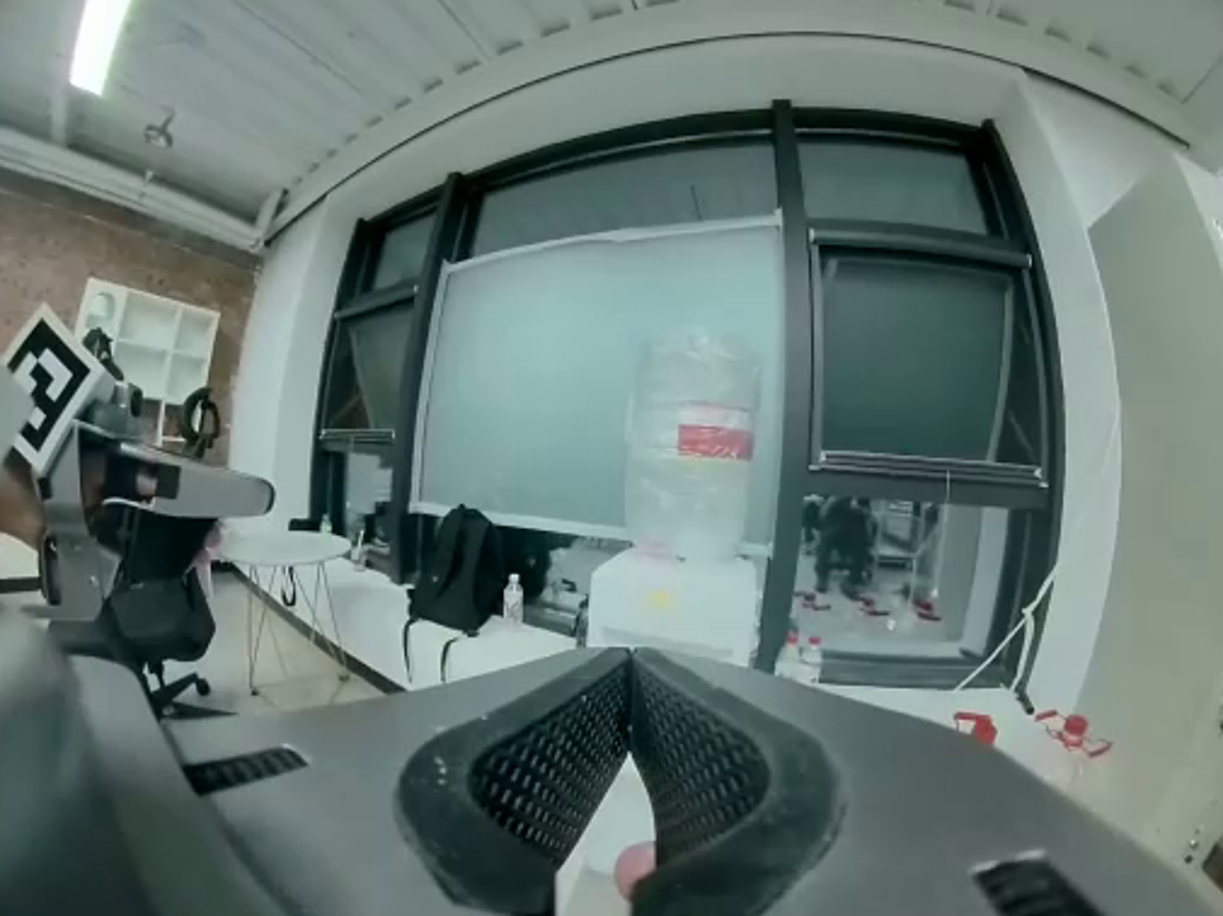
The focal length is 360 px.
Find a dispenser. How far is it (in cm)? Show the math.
Position in the image: (674, 592)
Opposite edges: (589, 597), (757, 613)
Size in the image = √((757 - 589)² + (613 - 597)²) = 169 px
Physical size ≈ 30.1 cm
Depth = focal length × physical size / size in the image = 360 × 30.1 / 169 = 64.1 cm
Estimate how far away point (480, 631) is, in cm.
125.0
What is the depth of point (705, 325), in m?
1.239
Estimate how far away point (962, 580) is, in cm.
101.3
